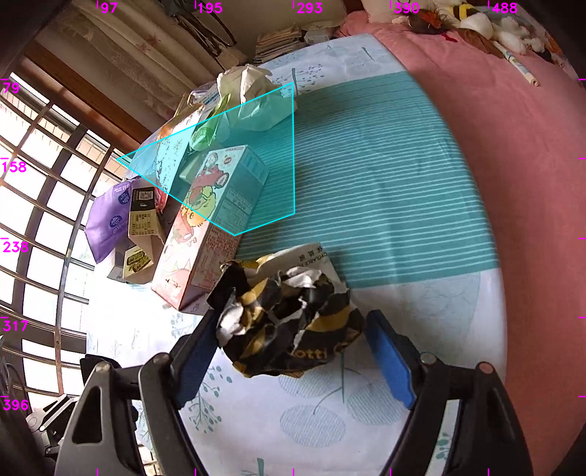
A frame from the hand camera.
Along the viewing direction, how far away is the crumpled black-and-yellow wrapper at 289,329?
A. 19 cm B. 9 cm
B
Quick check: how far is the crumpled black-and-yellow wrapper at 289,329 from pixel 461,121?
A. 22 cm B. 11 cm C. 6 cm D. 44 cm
A
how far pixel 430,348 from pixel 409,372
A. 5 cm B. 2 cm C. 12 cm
A
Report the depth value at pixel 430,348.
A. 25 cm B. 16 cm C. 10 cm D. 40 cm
C
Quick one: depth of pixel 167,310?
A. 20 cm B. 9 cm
A
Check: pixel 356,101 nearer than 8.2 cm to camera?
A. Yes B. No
B
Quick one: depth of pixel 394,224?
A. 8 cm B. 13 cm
B
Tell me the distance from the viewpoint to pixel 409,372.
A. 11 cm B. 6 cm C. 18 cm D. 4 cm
B
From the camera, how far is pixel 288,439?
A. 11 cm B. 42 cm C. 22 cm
A
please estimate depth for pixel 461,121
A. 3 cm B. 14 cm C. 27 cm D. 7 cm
B
